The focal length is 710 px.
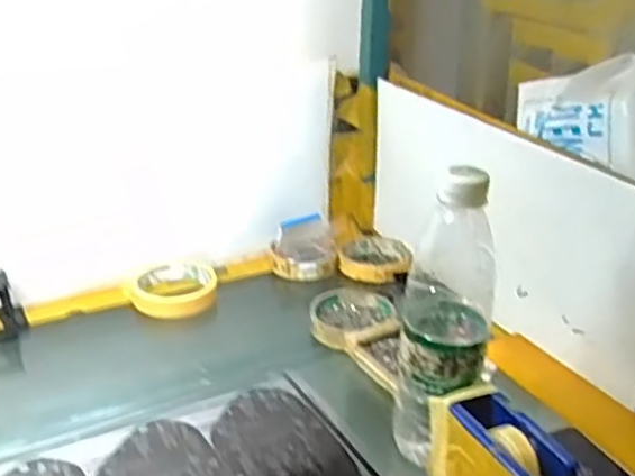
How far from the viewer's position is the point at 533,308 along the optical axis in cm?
68.5

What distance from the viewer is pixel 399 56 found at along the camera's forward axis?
1.028 meters

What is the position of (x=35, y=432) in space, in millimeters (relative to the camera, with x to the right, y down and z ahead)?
(-329, 227, 825)

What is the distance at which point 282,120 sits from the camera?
0.894m

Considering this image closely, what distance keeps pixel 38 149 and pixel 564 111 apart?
60.5 centimetres

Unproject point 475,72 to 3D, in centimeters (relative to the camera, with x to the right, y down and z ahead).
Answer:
(22.5, -23.5, 100.1)

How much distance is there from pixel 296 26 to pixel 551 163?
1.281 ft

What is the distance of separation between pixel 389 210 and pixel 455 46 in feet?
0.960

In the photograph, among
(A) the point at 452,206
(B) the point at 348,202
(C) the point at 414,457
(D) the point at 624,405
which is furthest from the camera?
(B) the point at 348,202

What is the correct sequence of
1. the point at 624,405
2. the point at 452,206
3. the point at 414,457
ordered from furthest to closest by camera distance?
1. the point at 624,405
2. the point at 414,457
3. the point at 452,206

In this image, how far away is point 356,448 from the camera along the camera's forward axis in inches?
22.08

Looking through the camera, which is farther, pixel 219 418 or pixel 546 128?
pixel 546 128

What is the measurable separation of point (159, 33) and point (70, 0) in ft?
0.358

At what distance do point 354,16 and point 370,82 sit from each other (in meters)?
0.083

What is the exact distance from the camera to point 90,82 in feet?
2.847

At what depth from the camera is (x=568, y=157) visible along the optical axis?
2.008ft

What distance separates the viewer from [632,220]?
557 millimetres

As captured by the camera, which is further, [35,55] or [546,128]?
[35,55]

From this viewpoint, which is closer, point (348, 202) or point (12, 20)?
point (12, 20)

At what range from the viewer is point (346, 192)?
3.070 ft

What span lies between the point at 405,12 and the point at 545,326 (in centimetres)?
52.1

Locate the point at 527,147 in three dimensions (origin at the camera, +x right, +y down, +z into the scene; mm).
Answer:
(193, -83, 648)

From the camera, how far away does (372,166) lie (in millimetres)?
909
